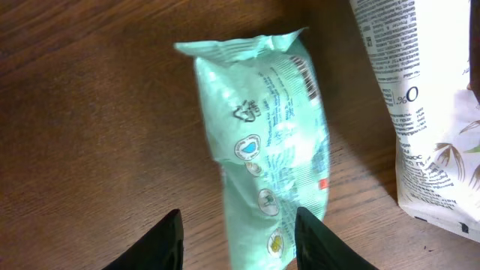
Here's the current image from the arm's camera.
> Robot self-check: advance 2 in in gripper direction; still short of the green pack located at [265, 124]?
No
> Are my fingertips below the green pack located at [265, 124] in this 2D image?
Yes
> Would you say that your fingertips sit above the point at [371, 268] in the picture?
Yes
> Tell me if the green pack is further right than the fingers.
Yes
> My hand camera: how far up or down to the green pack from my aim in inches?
up: 1.2
